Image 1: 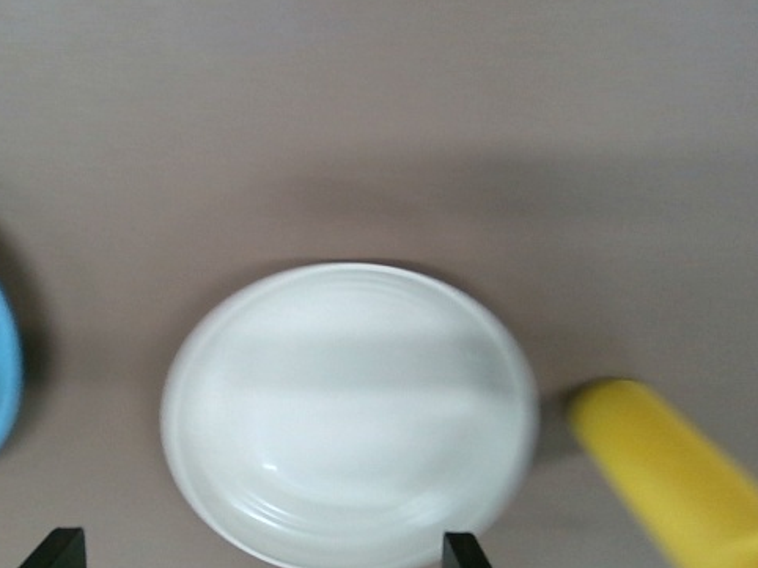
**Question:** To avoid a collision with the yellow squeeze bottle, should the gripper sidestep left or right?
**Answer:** left

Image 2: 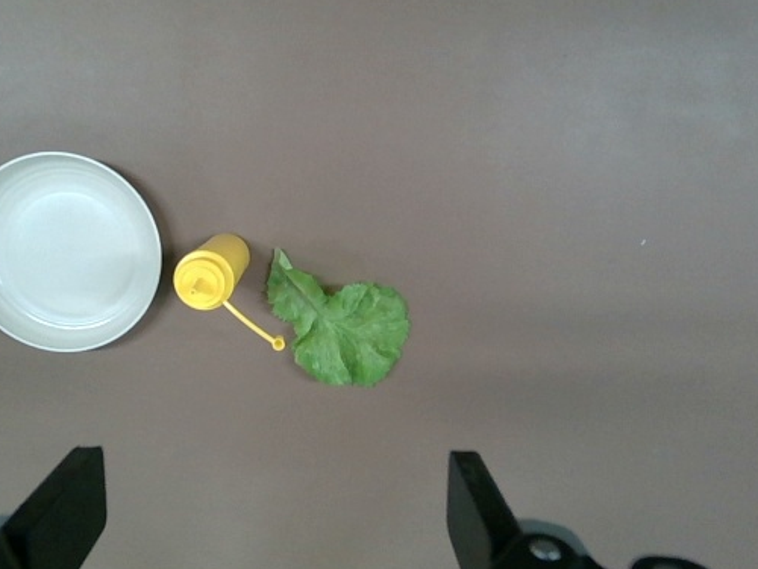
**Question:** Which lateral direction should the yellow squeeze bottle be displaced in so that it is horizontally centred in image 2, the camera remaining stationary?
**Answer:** right

